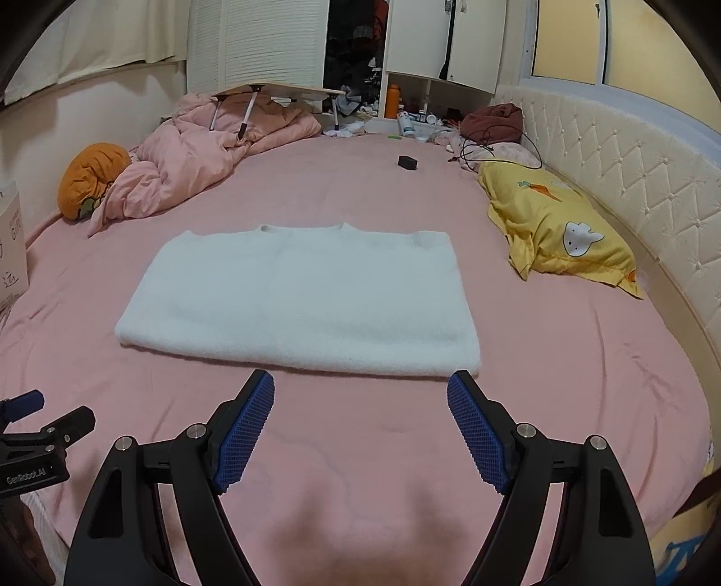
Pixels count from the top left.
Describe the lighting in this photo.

The scene is lit evenly and softly, with faint shadows near the bottom.

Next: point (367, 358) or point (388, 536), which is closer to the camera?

point (388, 536)

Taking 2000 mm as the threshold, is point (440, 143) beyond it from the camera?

No.

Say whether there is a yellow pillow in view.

Yes, a yellow pillow is lying on the right side.

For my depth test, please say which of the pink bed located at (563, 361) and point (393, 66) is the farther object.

point (393, 66)

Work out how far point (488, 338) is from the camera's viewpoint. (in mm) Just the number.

342

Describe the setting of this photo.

It is a bedroom, seen from over a bed.

